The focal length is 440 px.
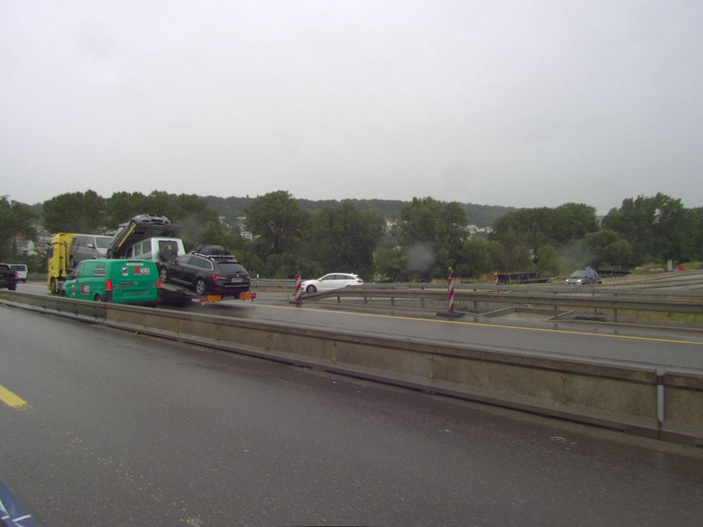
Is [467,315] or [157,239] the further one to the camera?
[157,239]

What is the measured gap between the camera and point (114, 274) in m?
13.4

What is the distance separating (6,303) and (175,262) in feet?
22.9

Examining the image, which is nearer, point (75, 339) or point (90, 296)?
point (75, 339)

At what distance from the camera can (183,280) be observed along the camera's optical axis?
54.6 ft

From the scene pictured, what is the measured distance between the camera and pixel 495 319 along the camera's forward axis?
1313cm

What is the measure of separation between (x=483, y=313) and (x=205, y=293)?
1011 centimetres

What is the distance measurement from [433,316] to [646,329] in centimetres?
555

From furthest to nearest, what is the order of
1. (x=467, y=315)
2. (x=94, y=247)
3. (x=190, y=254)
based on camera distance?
(x=94, y=247) → (x=190, y=254) → (x=467, y=315)

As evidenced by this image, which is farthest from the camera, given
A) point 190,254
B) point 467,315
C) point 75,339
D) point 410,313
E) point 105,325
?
point 190,254

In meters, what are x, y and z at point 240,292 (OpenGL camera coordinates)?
(-3.98, -1.01, -15.61)

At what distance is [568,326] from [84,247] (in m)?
24.5

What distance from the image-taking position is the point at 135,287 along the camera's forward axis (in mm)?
13683

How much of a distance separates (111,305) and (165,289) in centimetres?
172

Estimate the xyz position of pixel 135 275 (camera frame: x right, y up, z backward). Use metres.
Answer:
(-6.90, -0.38, -13.73)

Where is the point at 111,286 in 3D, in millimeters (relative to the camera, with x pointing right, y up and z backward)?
(-7522, -722, -13429)

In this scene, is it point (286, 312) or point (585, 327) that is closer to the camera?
point (585, 327)

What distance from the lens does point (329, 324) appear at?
11.9m

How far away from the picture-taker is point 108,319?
36.6 feet

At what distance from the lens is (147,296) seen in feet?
45.8

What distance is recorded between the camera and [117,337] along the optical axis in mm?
10473

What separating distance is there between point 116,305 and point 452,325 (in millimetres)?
8722

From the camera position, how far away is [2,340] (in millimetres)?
9244
